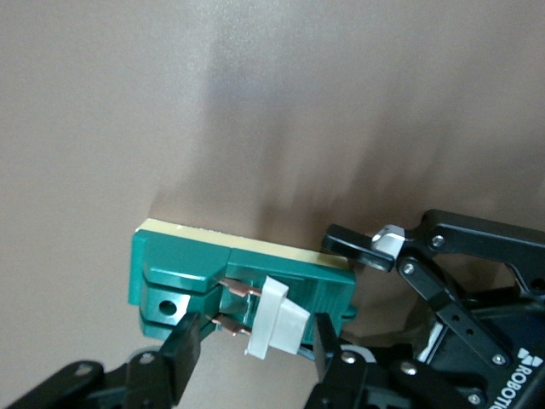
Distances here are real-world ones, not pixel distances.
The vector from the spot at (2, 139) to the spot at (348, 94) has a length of 18.6 cm.
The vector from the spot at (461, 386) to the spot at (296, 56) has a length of 18.0 cm.
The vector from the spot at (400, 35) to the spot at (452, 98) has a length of 4.1 cm.
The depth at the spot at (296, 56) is 16.1 cm.
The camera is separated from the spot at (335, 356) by 11.5 cm.
